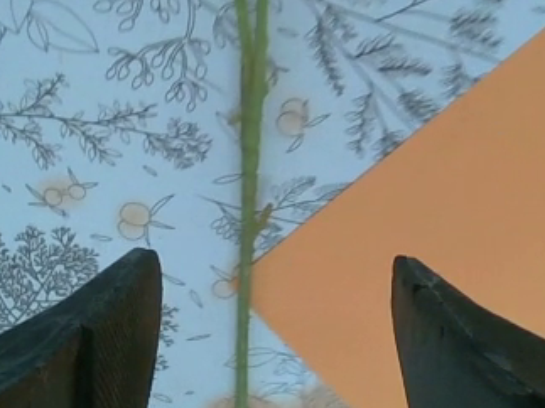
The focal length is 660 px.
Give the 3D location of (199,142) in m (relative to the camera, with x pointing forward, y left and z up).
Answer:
(0.235, 0.026, 0.022)

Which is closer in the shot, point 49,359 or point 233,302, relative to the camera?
point 49,359

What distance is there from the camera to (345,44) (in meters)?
0.224

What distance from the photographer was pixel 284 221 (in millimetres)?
246

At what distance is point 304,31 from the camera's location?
22.2 cm

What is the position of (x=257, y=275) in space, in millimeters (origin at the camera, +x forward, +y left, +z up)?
(253, 6, -27)

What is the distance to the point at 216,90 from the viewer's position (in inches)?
9.01

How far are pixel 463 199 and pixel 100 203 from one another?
5.25 inches

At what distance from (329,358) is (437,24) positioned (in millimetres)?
134

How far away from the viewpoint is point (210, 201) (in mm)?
243

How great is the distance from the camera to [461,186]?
0.793ft

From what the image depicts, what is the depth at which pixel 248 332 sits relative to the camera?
26.1 centimetres

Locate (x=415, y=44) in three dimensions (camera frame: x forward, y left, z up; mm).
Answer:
(224, -49, 55)

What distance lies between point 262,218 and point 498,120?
92 millimetres

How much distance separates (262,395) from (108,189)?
0.104m

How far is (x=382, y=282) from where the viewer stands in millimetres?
254

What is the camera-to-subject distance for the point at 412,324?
123 millimetres

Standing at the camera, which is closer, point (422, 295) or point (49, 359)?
point (49, 359)

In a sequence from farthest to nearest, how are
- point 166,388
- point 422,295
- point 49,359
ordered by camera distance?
point 166,388
point 422,295
point 49,359

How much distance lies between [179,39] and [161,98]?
0.022 metres

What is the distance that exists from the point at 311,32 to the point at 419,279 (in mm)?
124

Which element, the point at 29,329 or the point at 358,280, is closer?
the point at 29,329

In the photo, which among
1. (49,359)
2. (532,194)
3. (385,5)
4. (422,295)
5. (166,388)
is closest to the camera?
(49,359)
